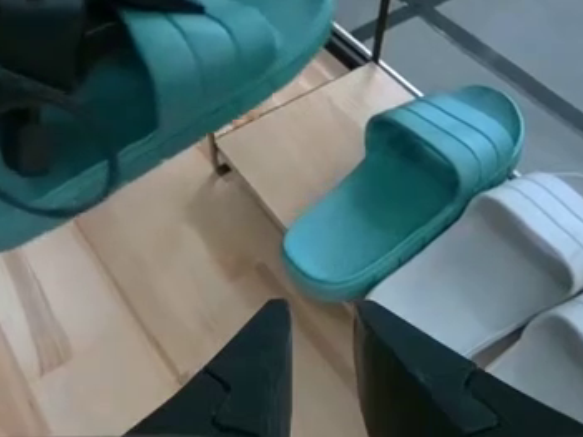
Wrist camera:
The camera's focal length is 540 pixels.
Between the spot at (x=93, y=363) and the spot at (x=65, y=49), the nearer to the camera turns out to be the spot at (x=65, y=49).
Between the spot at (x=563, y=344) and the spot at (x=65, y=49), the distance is 0.341 m.
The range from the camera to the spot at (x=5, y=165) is 0.284 m.
